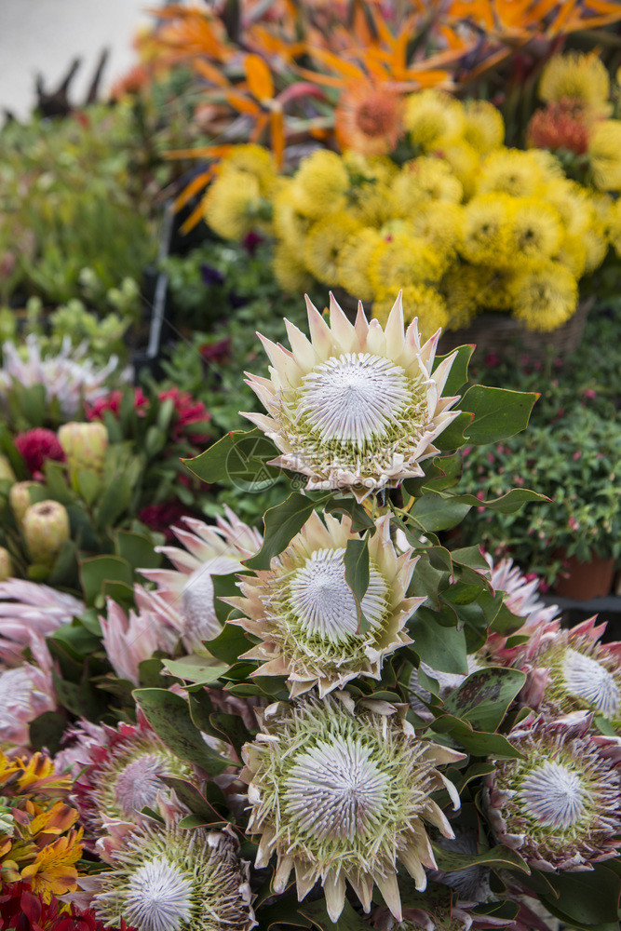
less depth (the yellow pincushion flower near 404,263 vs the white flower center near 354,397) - The white flower center.
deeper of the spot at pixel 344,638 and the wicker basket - The wicker basket.
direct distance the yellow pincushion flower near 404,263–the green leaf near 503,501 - 0.54 m.
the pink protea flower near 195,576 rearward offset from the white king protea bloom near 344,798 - 0.21 m.
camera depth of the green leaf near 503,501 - 0.78 m.
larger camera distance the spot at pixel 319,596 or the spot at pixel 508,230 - The spot at pixel 508,230.
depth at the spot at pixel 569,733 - 0.88 m.
